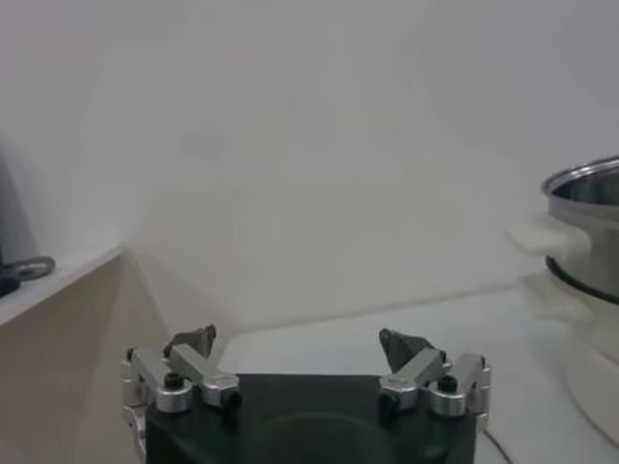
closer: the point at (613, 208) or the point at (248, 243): the point at (613, 208)
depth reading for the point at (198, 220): 72.0 centimetres
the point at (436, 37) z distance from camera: 63.4 centimetres
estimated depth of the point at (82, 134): 70.3 centimetres
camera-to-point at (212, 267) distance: 73.7 centimetres
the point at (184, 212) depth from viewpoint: 71.9 centimetres
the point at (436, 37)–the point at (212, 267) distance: 51.7 centimetres
